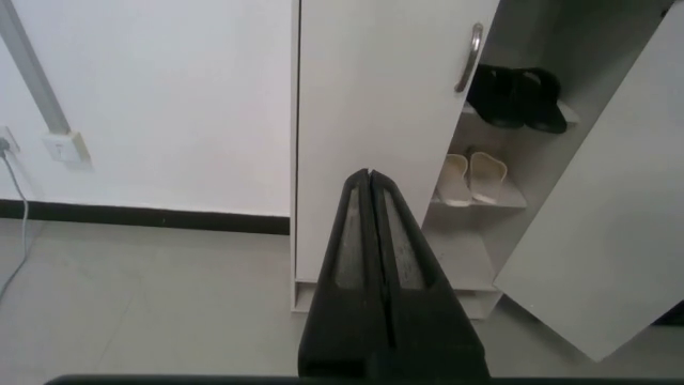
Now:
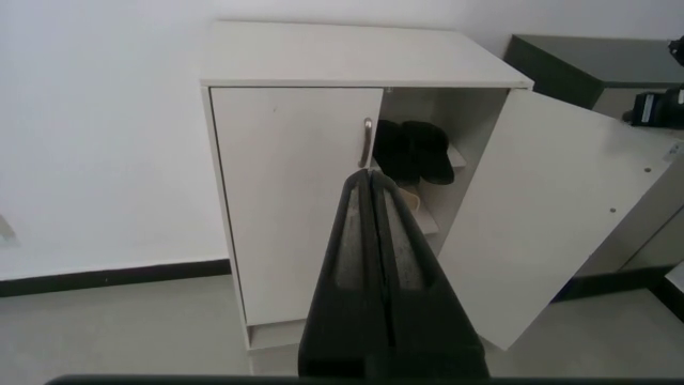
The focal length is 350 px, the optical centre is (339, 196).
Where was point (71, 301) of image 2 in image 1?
[128, 235]
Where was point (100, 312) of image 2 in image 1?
[153, 251]
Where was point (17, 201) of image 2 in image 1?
[95, 121]
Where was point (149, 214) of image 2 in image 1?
[212, 153]
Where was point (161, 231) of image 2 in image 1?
[222, 174]
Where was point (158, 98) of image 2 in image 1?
[240, 19]
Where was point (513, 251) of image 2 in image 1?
[633, 229]
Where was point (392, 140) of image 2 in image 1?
[492, 81]
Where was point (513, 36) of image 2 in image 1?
out of view
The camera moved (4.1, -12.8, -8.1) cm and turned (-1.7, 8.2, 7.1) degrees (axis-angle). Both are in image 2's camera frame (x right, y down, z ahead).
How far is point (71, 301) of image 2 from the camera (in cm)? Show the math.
Match in image 1: (128, 235)
Lens distortion: small
Without the rotation = (128, 235) rotated by (1.7, -8.2, -7.1) degrees = (61, 260)
Parallax in y = 260 − 301 = -41 px
Pixels from centre = 260 − 196 = 64 px
Depth = (focal length × move down − pixels from centre × move ahead) / parallax = (350 × (-12.8) − 64 × (-8.1)) / (-41) = (-4480 − (-518.4)) / (-41) = -3961.6 / (-41) = 96.6 cm
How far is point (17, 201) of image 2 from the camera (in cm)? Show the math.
Match in image 1: (95, 121)
Lens distortion: small
Without the rotation = (95, 121) rotated by (1.7, -8.2, -7.1) degrees = (0, 138)
Parallax in y = 138 − 201 = -63 px
Pixels from centre = 138 − 196 = -58 px
Depth = (focal length × move down − pixels from centre × move ahead) / parallax = (350 × (-12.8) − (-58) × (-8.1)) / (-63) = (-4480 − 469.8) / (-63) = -4949.8 / (-63) = 78.6 cm
